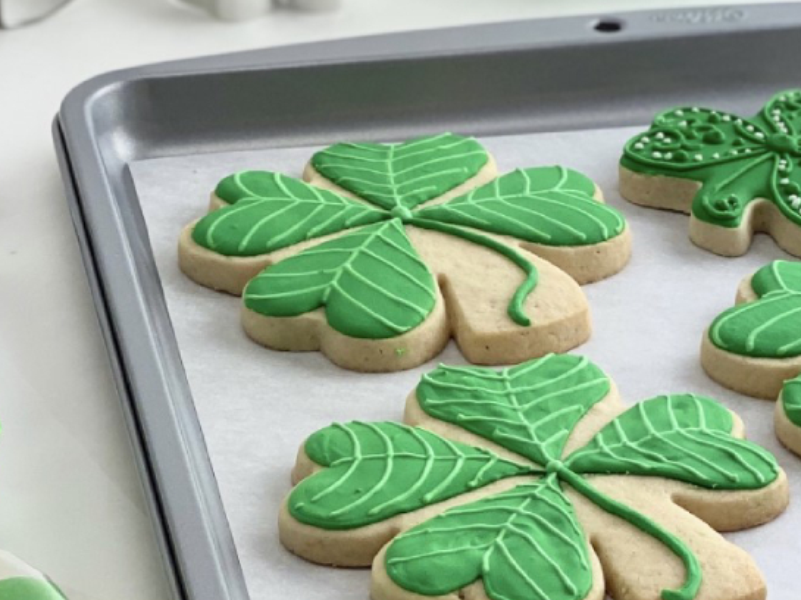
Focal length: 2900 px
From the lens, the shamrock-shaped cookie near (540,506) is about 59.5 centimeters away.
